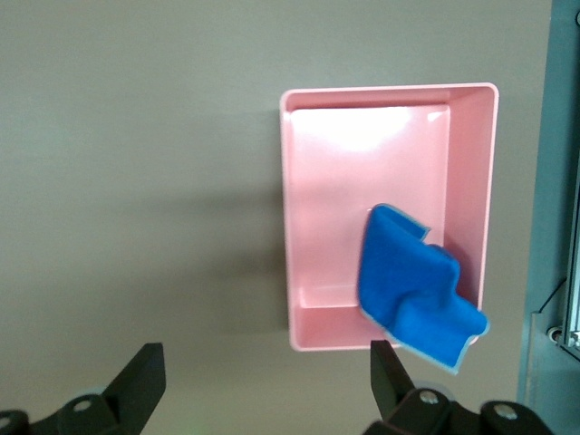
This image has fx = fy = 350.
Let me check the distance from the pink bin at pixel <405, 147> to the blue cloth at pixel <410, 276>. 18.1 cm
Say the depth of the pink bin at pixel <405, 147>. 49.4 cm
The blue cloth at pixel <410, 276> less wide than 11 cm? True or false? false
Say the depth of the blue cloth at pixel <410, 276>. 47.4 cm
